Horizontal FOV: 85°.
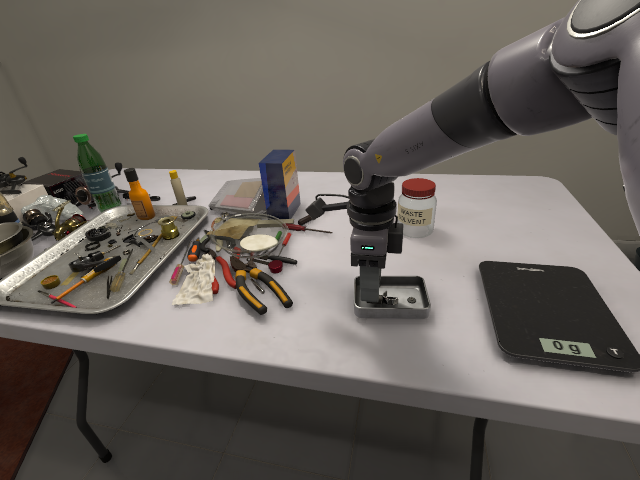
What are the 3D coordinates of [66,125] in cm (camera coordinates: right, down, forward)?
(-162.1, -73.2, 222.2)

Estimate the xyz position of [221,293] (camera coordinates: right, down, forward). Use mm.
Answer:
(-182, 99, 641)

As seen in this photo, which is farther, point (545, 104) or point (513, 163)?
point (513, 163)

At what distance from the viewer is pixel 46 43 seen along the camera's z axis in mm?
1961

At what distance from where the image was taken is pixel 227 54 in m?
1.77

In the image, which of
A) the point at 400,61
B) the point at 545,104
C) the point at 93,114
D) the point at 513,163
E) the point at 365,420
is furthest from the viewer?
the point at 93,114

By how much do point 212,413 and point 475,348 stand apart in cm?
106.5

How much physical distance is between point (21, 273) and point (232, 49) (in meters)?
1.47

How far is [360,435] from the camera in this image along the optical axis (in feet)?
3.73

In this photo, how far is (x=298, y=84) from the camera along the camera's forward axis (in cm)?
176.4

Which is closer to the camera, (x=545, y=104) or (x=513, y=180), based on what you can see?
(x=545, y=104)

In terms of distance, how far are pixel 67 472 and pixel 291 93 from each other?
1771 millimetres

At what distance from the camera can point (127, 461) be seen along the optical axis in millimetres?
1117

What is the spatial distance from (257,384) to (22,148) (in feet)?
7.30

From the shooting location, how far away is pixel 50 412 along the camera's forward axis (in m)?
1.29

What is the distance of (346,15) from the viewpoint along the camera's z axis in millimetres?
1561

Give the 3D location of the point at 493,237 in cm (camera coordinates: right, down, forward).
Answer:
(36.8, -0.5, 73.8)

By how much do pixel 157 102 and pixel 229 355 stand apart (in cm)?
193.5

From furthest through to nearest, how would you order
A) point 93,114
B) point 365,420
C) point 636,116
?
point 93,114
point 365,420
point 636,116

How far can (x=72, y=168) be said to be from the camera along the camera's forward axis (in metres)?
2.40

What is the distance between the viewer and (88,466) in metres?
1.11

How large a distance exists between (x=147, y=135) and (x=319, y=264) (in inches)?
74.86

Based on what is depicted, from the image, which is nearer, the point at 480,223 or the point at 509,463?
the point at 480,223
